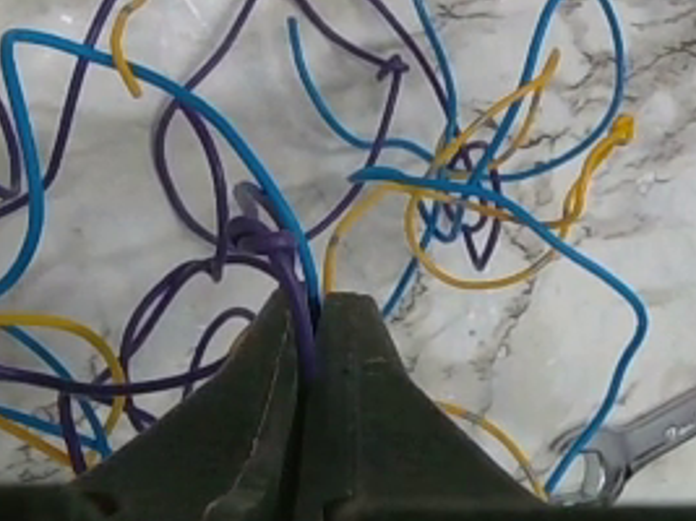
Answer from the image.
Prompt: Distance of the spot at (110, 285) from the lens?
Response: Looks like 0.22 m.

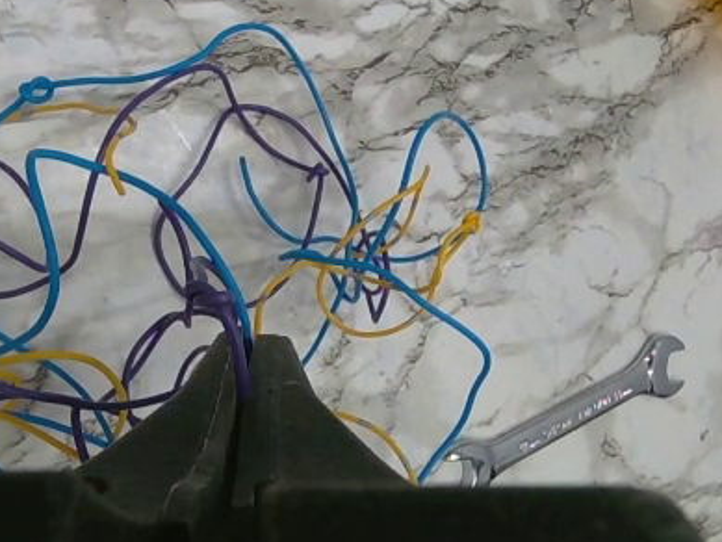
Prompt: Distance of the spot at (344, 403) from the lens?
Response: Looks like 0.26 m.

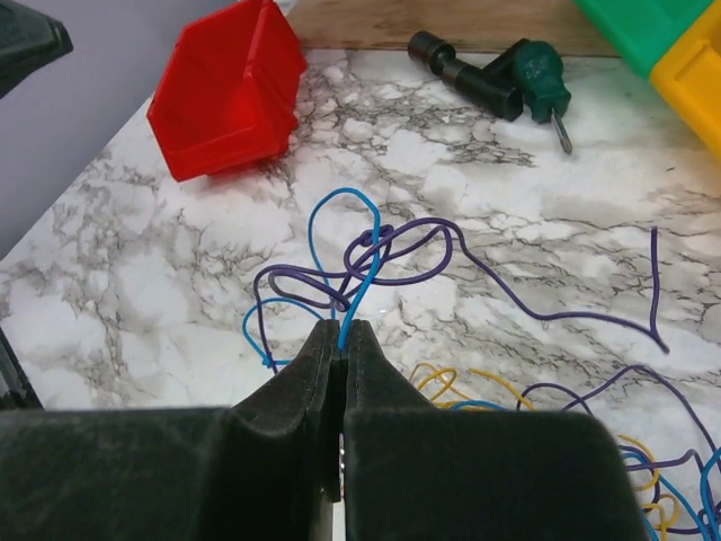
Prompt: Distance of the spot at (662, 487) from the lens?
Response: Looks like 0.20 m.

